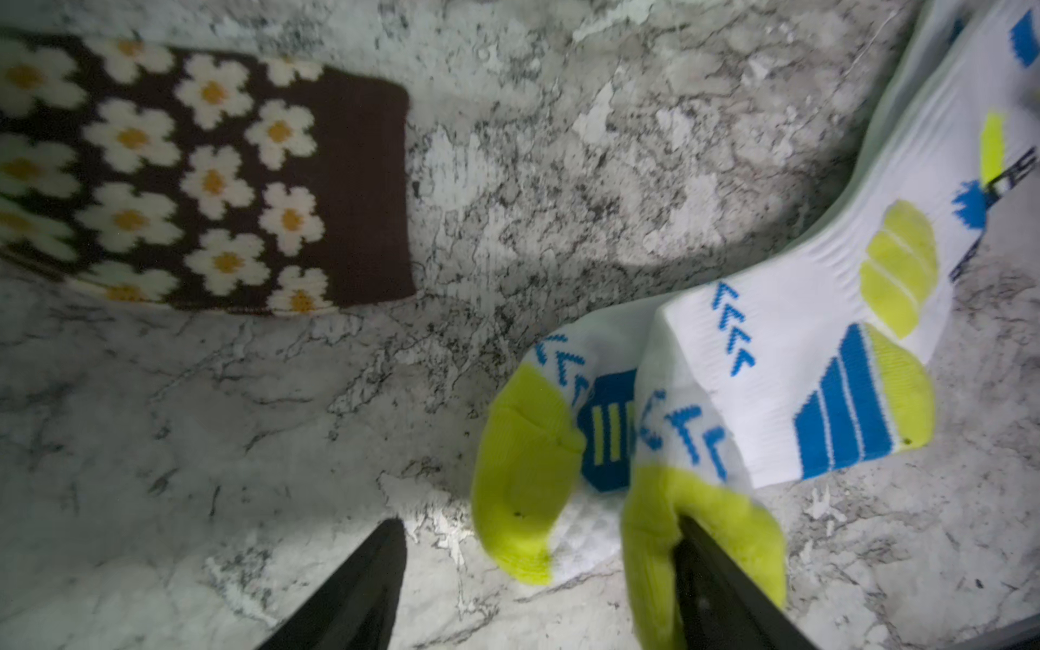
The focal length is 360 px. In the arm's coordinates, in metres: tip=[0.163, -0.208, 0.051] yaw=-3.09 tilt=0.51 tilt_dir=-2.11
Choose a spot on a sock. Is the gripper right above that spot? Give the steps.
Sock: at (546, 535)
Where the gripper would land: (515, 504)
Error right in the image ≈ 0.011 m
Error up in the image ≈ -0.014 m
Image right, in the arm's axes = (cos(yaw), sin(yaw)) = (cos(-3.09), sin(-3.09)) = (-0.999, -0.052)
Image up, in the arm's axes = (-sin(yaw), cos(yaw)) = (0.052, -0.999)
Move = error right × image right + error up × image up = 0.011 × (-0.999, -0.052) + (-0.014) × (0.052, -0.999) = (-0.012, 0.013) m
Goal = tip + move = (0.163, -0.208) + (-0.012, 0.013) = (0.151, -0.195) m
Length of the move = √((-0.012)² + 0.013²) = 0.018 m
Lined up (within 0.02 m)? 0.018 < 0.02, so yes
